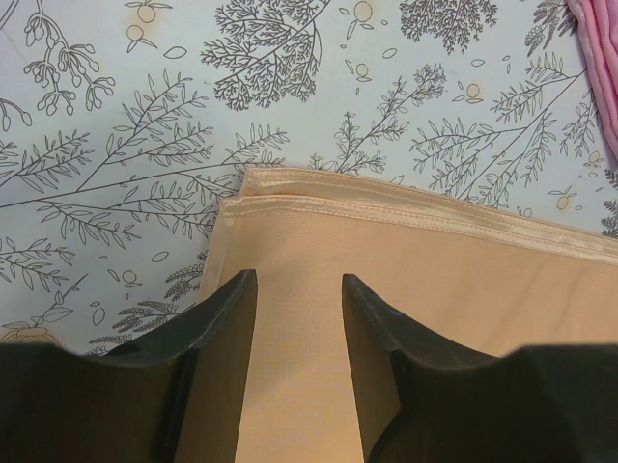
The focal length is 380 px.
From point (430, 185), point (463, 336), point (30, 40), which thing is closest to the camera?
point (30, 40)

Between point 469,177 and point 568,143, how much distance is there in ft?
0.232

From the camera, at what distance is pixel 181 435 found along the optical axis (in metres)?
0.064

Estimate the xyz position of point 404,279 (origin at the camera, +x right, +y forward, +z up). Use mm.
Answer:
(58, 214, -25)

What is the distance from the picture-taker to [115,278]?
17.3 cm

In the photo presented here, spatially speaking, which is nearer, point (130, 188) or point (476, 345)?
point (130, 188)

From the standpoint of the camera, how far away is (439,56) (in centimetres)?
19.0

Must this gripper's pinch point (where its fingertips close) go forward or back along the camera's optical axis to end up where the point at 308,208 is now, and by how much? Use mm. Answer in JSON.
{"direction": "forward", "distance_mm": 40}

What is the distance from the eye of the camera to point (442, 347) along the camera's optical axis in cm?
7.6

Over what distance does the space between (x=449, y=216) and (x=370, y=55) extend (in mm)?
96

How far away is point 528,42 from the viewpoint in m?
0.202

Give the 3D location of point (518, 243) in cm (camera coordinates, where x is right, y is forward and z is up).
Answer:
(13.3, 23.0, -0.5)

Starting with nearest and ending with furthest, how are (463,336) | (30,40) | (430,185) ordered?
(30,40) → (430,185) → (463,336)

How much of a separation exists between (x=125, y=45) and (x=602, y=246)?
303 mm

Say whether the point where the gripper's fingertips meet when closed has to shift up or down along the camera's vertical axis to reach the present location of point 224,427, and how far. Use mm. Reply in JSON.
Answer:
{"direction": "down", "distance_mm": 29}

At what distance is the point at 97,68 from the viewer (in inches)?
6.00

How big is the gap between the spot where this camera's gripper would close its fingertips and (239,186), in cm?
5.7

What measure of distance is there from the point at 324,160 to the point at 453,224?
8.6 centimetres

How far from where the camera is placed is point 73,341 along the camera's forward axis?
17.4 centimetres

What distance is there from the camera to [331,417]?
222 millimetres

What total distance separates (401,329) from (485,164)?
0.522 ft

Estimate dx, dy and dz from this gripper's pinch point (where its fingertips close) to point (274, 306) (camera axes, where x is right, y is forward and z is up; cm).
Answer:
(-1.3, 4.8, -1.9)

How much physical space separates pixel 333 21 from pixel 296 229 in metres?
0.098

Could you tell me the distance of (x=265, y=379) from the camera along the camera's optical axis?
0.676ft

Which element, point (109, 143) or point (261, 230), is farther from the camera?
point (261, 230)

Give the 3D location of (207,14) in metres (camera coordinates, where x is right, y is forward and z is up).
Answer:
(-0.040, 0.159, 0.093)
